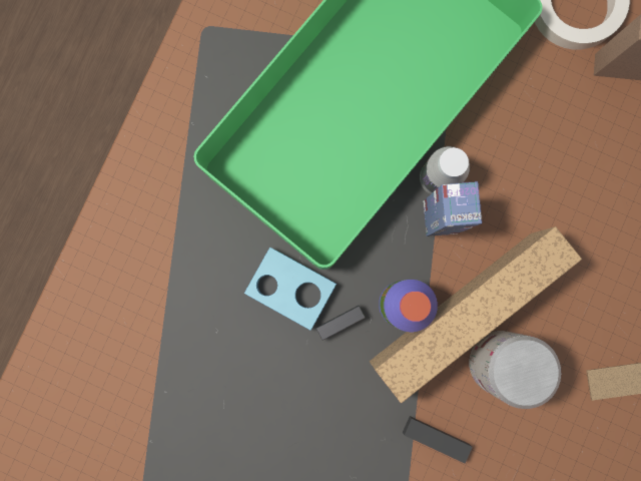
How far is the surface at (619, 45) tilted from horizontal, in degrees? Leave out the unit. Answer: 90
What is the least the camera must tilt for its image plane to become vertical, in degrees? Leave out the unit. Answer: 86
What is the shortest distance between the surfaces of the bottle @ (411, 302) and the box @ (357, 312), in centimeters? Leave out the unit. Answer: 1.9
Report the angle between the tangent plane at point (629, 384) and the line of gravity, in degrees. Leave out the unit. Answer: 90
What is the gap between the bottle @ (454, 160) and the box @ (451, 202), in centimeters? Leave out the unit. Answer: 0.4
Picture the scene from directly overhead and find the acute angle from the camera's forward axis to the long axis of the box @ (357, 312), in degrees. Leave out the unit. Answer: 63
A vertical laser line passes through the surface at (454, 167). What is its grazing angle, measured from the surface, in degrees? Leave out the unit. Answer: 90
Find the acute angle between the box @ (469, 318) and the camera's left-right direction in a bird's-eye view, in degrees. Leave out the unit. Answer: 38
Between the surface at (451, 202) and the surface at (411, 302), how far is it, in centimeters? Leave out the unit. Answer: 10.7
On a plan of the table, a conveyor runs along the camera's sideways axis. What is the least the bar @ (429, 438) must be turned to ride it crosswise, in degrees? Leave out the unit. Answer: 64
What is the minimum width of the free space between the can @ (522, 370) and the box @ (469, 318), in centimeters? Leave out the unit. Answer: 1.5
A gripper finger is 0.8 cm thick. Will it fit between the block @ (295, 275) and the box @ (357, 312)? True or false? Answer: False
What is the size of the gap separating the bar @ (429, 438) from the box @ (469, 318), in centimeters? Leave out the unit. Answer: 3.5
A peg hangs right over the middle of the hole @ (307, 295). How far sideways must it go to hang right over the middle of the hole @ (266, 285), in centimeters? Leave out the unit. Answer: 4.8
